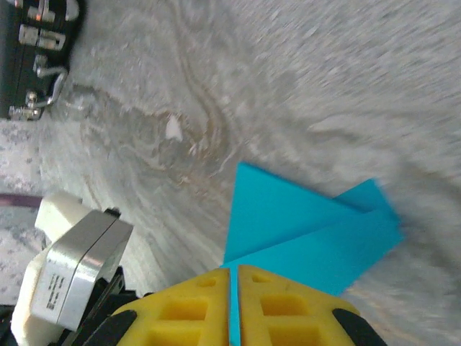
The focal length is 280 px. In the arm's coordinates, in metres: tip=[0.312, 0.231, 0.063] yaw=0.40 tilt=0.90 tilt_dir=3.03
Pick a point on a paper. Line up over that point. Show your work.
Paper: pixel (302, 223)
Where the gripper would land: (304, 251)
Gap right in the image ≈ -0.004 m
Gap up in the image ≈ 0.010 m
Image right, in the arm's axes = (cos(yaw), sin(yaw)) = (cos(0.40), sin(0.40)) = (0.921, 0.389)
Image up, in the arm's axes = (-sin(yaw), cos(yaw)) = (-0.389, 0.921)
Move = gap right × image right + gap up × image up = -0.004 × (0.921, 0.389) + 0.010 × (-0.389, 0.921) = (-0.008, 0.008) m
New position = tip + move = (0.312, 0.231) + (-0.008, 0.008) = (0.304, 0.239) m
Length of the move = √((-0.008)² + 0.008²) = 0.011 m
Lined up already (within 0.02 m)? 0.011 < 0.02, so yes
